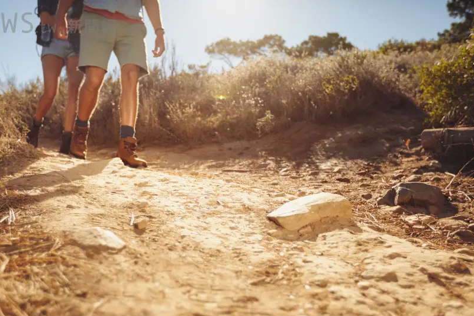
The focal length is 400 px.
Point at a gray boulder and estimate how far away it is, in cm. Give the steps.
Pixel: (414, 196)
Endpoints: (378, 199), (447, 199)
Span in pixels = 447 − 378 = 69 px
Actual span ≈ 33.1 cm
Depth = focal length × actual span / span in pixels = 400 × 33.1 / 69 = 191.9 cm
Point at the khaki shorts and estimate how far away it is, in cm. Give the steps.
Pixel: (112, 41)
Endpoints: (81, 34), (146, 52)
Span in pixels = √((146 − 81)² + (52 − 34)²) = 67 px
Actual span ≈ 41.1 cm
Depth = focal length × actual span / span in pixels = 400 × 41.1 / 67 = 245.4 cm
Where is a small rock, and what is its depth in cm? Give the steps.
Pixel: (312, 210)
Endpoints: (267, 217), (350, 205)
Span in pixels = √((350 − 267)² + (217 − 205)²) = 84 px
Actual span ≈ 33.3 cm
Depth = focal length × actual span / span in pixels = 400 × 33.3 / 84 = 158.6 cm
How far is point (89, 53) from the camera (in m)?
2.38
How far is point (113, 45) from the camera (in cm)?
244.0
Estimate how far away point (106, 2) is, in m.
2.31
